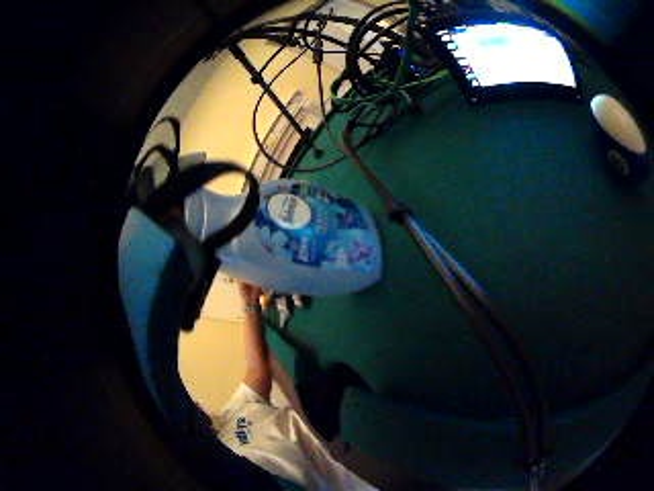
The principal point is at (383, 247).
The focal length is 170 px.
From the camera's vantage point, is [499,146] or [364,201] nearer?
[499,146]

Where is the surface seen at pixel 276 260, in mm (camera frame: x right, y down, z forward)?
(-59, 7, 80)

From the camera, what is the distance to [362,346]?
0.452 ft

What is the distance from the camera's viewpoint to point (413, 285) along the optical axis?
119 mm

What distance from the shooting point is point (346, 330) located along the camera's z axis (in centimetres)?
16.1

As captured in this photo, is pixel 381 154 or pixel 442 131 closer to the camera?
pixel 442 131

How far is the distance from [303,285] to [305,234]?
0.107 feet

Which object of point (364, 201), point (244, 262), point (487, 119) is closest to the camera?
point (244, 262)

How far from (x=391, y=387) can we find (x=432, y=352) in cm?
5.1

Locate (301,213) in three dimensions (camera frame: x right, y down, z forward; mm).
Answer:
(-53, -22, 99)

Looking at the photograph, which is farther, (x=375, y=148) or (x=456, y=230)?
(x=375, y=148)

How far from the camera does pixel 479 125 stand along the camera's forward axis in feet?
0.341

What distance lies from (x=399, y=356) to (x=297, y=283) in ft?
0.296

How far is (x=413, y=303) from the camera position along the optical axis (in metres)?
0.114

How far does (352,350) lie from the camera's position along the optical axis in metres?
0.146

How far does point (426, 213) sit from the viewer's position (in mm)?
126

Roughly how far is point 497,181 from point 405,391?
0.537ft

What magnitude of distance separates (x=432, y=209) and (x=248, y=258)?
4.98 inches

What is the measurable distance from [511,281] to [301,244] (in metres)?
0.121

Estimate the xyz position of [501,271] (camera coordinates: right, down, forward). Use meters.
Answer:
(0.066, 0.013, 0.077)

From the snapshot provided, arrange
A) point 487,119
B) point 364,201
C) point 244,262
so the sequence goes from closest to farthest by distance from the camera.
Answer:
point 244,262, point 487,119, point 364,201

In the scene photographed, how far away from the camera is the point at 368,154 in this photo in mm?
221

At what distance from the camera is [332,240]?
109 mm
